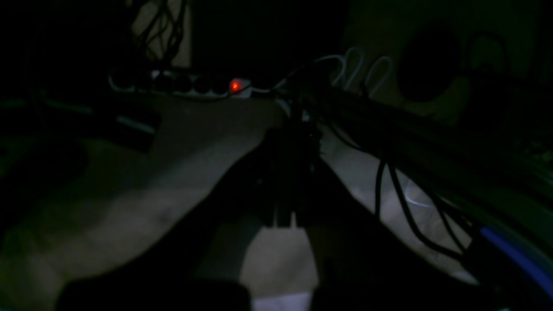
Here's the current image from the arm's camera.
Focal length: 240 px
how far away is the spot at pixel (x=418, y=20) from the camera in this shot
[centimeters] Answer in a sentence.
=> The camera is 59.5 centimeters from the spot at pixel (x=418, y=20).
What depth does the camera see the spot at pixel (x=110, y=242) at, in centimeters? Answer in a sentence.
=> I'd say 60.6 centimeters.
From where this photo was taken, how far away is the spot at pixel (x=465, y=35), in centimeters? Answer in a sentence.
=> I'd estimate 64.1 centimeters.
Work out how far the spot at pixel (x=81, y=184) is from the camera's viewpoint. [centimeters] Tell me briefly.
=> Close to 53.2 centimeters.
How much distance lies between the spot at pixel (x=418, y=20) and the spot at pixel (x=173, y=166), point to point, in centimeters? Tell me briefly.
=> Estimated: 71.9 centimeters.
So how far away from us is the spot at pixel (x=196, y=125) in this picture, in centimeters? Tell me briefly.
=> Around 55.1 centimeters.
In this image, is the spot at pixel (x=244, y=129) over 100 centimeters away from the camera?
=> no
